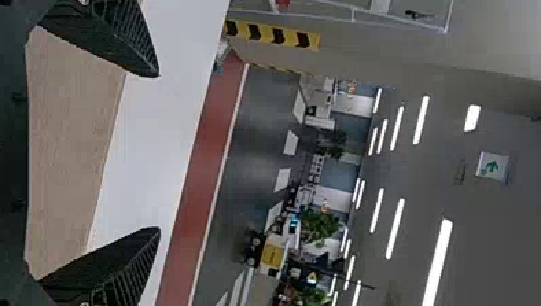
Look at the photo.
In the actual world, the spot at pixel (166, 81) is how far from the spot at pixel (221, 159) (meters)?
=> 2.70 meters
Depth to the spot at pixel (188, 15), please. (Unit: meters)
=> 0.50 meters
Roughly how far is the spot at pixel (98, 163) from the spot at pixel (379, 199) in the actual scene (meters)?
=> 8.78 meters
How far back from the lens is the spot at pixel (221, 159) (meters)?
=> 3.15 meters
Can you tell how far the spot at pixel (261, 40) is from the camera (meters)?
=> 2.27 meters
If you measured straight from the spot at pixel (294, 202) to the spot at pixel (188, 15) with a ruler, what would you get (meters)?
=> 9.45 meters
Which would the camera see as farther away: the spot at pixel (166, 81) or the spot at pixel (98, 163)?
=> The spot at pixel (166, 81)
